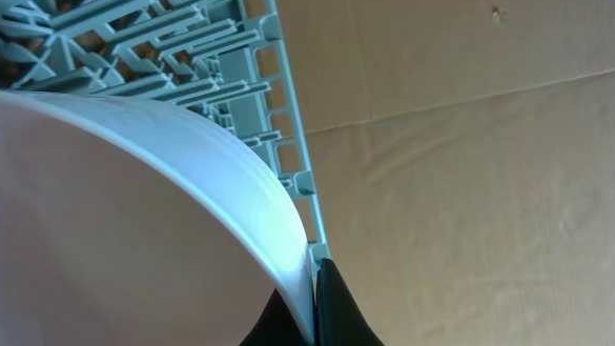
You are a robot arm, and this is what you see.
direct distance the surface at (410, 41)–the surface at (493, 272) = 38.7 cm
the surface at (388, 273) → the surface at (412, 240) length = 7.7 cm
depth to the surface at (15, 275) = 12.4 cm
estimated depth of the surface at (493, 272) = 54.8 cm
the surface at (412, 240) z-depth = 57.6 cm
